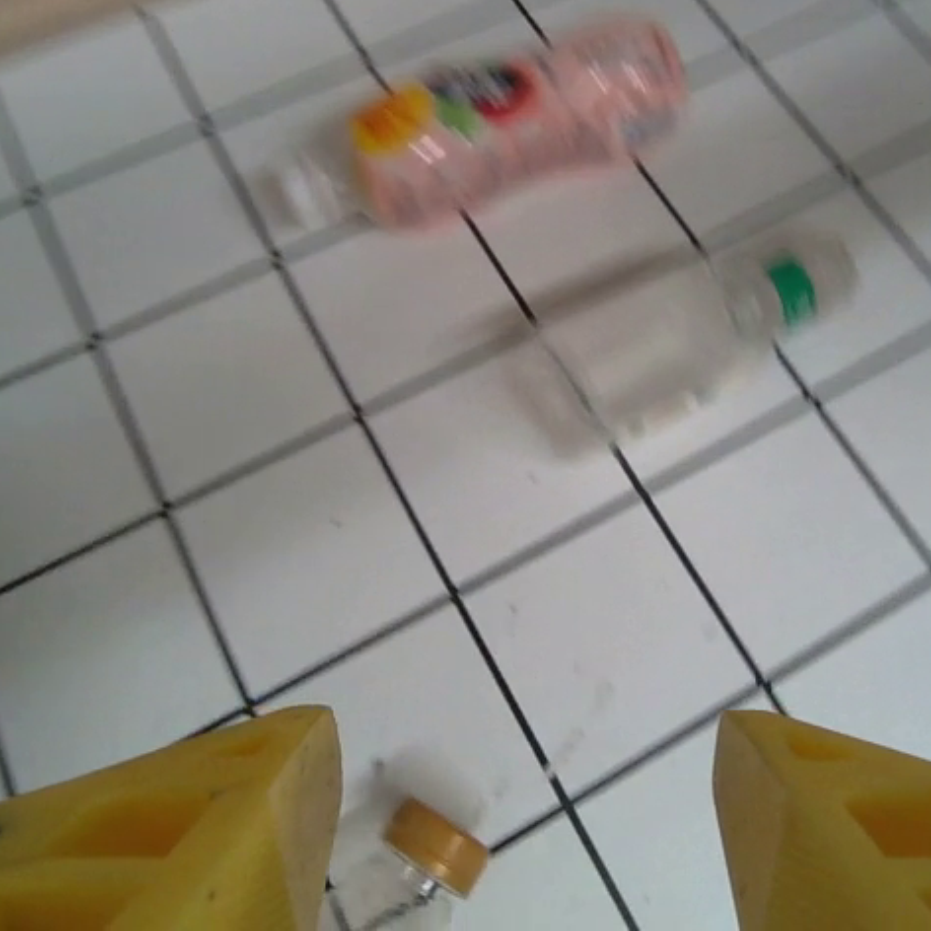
Operator: When the pink bottle seen at x=464, y=133 and the plastic bottle seen at x=647, y=344 are slid together sideways, which edge of the pink bottle seen at x=464, y=133 makes contact, right or left?
Robot: right
Operator: To centre the plastic bottle seen at x=647, y=344 in the photo, should the plastic bottle seen at x=647, y=344 be slid left or right, as seen from the camera?
Robot: left
